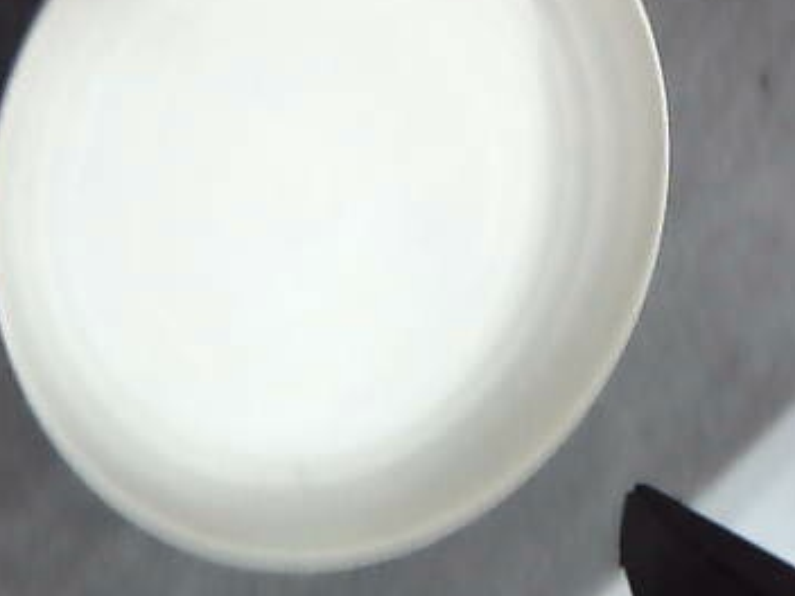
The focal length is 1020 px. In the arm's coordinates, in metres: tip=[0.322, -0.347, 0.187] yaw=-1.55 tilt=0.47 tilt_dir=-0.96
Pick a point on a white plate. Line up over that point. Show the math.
White plate: pixel (328, 188)
Spot straight below the gripper: (30, 342)
Error right in the picture ≈ 0.089 m
Error up in the picture ≈ 0.037 m
Picture right, in the arm's axes = (cos(yaw), sin(yaw)) = (cos(-1.55), sin(-1.55)) = (0.021, -1.000)
Picture up, in the arm's axes = (-sin(yaw), cos(yaw)) = (1.000, 0.021)
Move = error right * picture right + error up * picture up = 0.089 * (0.021, -1.000) + 0.037 * (1.000, 0.021) = (0.039, -0.088) m
Target = tip + move = (0.322, -0.347) + (0.039, -0.088) = (0.361, -0.435) m
Length of the move = sqrt(0.039^2 + (-0.088)^2) = 0.096 m
Lined up before the move (within 0.02 m)? 0.096 >= 0.02, so no
